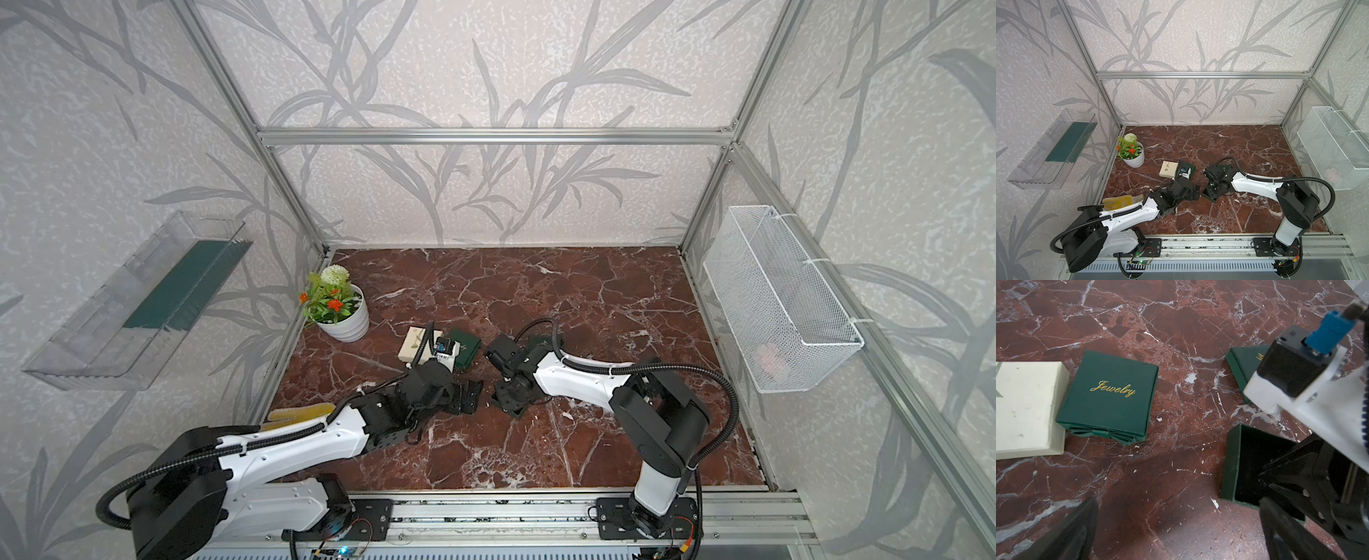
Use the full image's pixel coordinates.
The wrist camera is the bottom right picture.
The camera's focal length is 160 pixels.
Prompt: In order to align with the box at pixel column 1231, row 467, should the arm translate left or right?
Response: Right.

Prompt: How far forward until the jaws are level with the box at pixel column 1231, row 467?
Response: ~7.2 centimeters.

